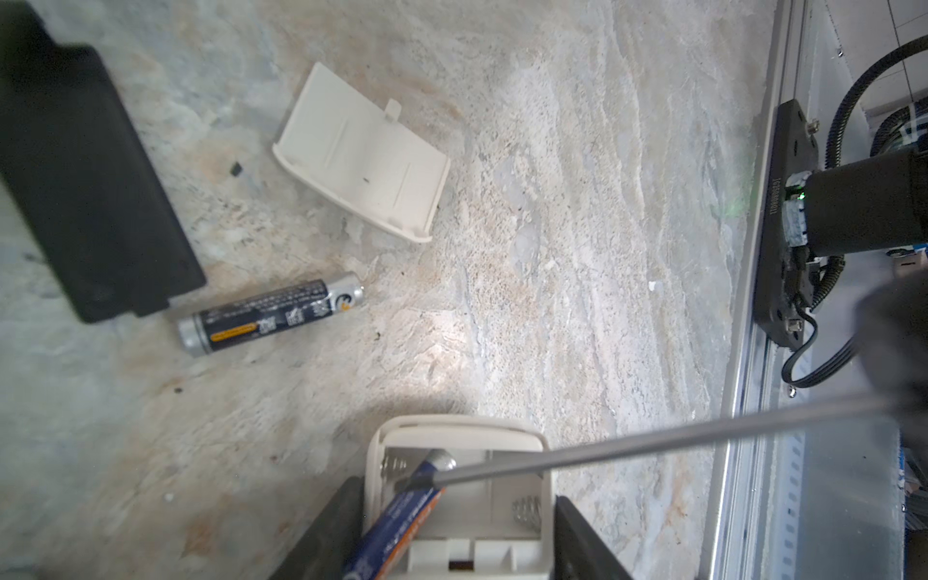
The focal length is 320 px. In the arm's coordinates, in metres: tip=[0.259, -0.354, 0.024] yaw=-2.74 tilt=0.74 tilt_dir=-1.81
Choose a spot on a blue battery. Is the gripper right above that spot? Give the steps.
Blue battery: pixel (384, 542)
Where the gripper would land: (420, 475)
Offset right in the image ≈ -0.024 m
Offset up in the image ≈ 0.003 m
Image right, in the arm's axes = (cos(yaw), sin(yaw)) = (cos(-2.74), sin(-2.74)) = (-0.920, -0.391)
Image up, in the arm's axes = (-sin(yaw), cos(yaw)) = (0.391, -0.920)
Move = offset right × image right + offset up × image up = -0.024 × (-0.920, -0.391) + 0.003 × (0.391, -0.920) = (0.023, 0.007) m
Goal = tip + move = (0.259, -0.354) + (0.023, 0.007) = (0.282, -0.347) m
Length of the move = √(0.023² + 0.007²) = 0.024 m
Lined up (within 0.02 m)? 0.024 ≥ 0.02, so no
